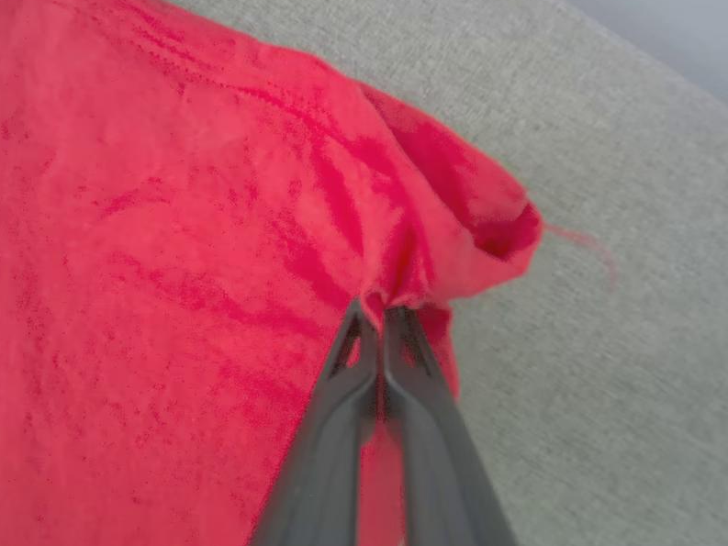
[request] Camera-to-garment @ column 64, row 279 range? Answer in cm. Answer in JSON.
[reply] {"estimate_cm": 15.0}
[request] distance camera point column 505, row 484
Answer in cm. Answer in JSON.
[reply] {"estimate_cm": 14.9}
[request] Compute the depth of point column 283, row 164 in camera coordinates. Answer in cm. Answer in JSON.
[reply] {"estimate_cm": 15.1}
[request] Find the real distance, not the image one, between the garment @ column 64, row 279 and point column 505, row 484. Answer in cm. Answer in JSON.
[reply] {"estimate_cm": 16.3}
